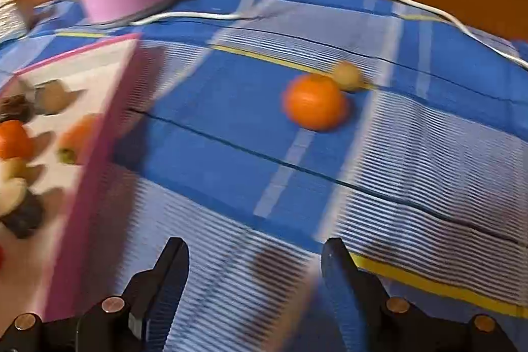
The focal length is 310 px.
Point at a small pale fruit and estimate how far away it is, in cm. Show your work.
Pixel: (348, 74)
Opposite edges: (336, 64), (359, 89)
Size in the image = √((359 - 336)² + (89 - 64)²) = 34 px
True size ≈ 2.7 cm
Depth = focal length · true size / size in the image = 310 · 2.7 / 34 = 24.6 cm
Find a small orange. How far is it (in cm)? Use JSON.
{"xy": [316, 102], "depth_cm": 20.2}
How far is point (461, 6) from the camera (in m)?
0.33
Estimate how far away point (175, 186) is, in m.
0.20
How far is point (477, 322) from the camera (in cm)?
5.9
